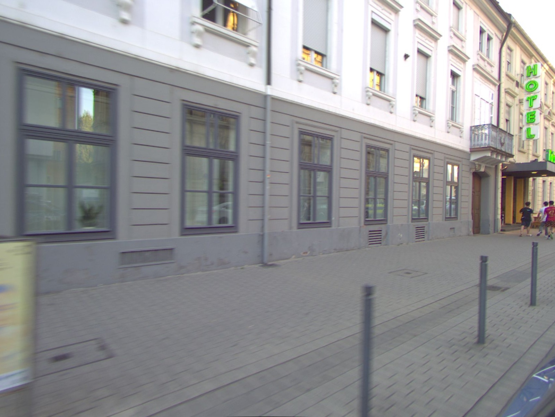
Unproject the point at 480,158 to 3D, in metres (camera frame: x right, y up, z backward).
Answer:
(10.01, 2.37, -17.25)

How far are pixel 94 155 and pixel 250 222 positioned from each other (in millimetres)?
3360

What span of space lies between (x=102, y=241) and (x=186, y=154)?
2.18 meters

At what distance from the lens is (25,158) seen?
5.11 meters

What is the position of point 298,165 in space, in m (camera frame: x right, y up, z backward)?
(0.52, 1.04, -8.76)

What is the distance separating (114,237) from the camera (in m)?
5.78

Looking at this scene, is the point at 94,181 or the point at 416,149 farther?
the point at 416,149

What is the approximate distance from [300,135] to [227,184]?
2.29 meters

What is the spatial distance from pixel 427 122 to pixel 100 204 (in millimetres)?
11923

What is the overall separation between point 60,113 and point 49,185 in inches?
43.0

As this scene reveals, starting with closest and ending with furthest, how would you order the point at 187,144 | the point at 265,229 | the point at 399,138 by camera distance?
the point at 187,144 < the point at 265,229 < the point at 399,138

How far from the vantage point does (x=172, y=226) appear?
6473 mm

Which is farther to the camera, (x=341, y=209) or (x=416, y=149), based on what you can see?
(x=416, y=149)

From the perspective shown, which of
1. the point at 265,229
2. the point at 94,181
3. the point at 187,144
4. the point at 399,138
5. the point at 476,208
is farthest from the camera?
the point at 476,208

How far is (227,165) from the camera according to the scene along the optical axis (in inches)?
317

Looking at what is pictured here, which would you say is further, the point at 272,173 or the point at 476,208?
the point at 476,208

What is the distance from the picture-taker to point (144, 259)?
20.1ft

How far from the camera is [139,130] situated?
19.7 feet

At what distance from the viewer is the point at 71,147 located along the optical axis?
5.81 m

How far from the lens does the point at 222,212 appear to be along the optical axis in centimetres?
799

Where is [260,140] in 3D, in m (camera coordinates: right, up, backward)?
(-0.40, 1.50, -7.87)

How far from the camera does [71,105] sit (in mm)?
5635

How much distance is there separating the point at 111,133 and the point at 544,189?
2968 centimetres
